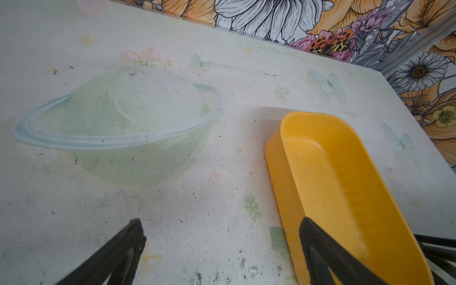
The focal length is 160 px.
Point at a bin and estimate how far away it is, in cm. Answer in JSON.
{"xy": [333, 173], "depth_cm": 30.2}
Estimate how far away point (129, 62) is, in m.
0.28
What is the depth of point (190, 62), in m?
0.33
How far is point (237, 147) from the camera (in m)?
0.27
